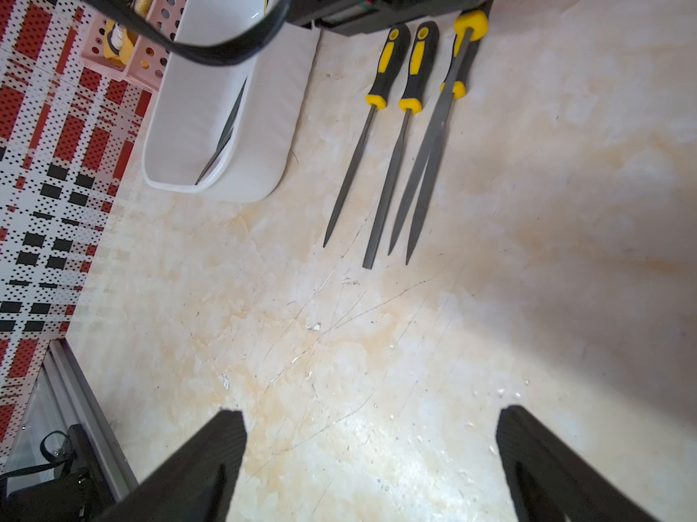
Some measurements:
- Sideways, where's the pink basket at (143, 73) compared to the fingertips? Report lengths in centimeters. Answer in a sentence.
- It's 25.8 cm left.
- What's the image-vertical offset of the pink basket from the gripper's line in the wrist camera? Report lengths in centimeters. Answer in a sentence.
- It's 11.6 cm up.
- How far should the end effector advance along its axis to be level with the pink basket? Report lengths in centimeters. Tell me briefly.
- 32.9 cm in the pointing direction.
